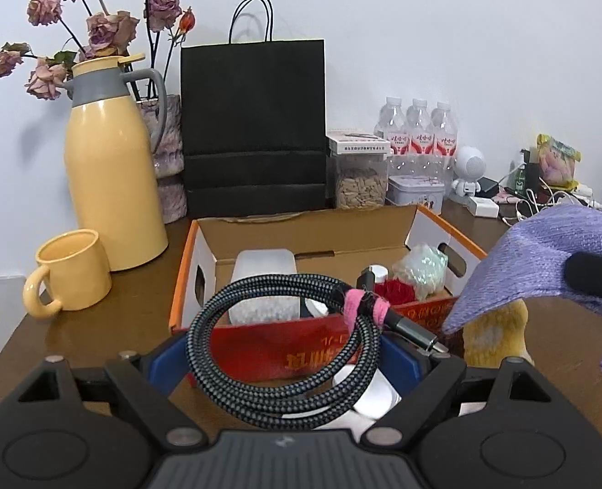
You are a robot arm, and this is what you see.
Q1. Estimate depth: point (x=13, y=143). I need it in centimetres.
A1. It's about 57.9 centimetres away.

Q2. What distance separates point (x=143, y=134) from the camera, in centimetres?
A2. Roughly 43.4 centimetres from the viewpoint.

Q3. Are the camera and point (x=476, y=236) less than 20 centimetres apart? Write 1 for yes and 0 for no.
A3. 0

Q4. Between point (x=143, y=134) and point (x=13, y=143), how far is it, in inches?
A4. Approximately 19.9 inches.

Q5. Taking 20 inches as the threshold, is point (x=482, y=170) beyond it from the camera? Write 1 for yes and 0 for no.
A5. 1

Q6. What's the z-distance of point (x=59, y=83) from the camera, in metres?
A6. About 0.384 metres from the camera.

